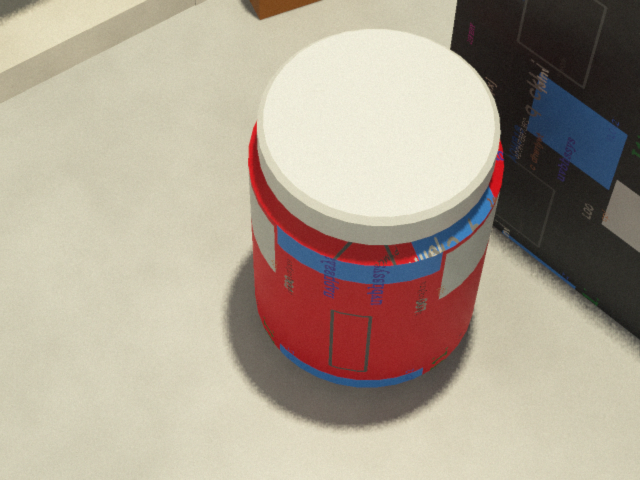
What is the distance between the camera and the jar at (372, 204) in m? -> ~0.421 meters
I want to know how far the point at (238, 211) is from the camera. In m, please. -> ~0.553 meters
What's the depth of the point at (161, 444) in this frame in m? -> ~0.501 meters
Tell me the distance from the camera to the point at (235, 215). In m, please. -> ~0.552 meters
Depth reading at the point at (377, 103) in m? -> ~0.441 meters
Tell me the distance from the viewpoint to the point at (550, 471). In m, please. -> ~0.498 meters
Is it the case that the point at (435, 43) lies farther from the camera than the point at (479, 309)? Yes or no? -> no
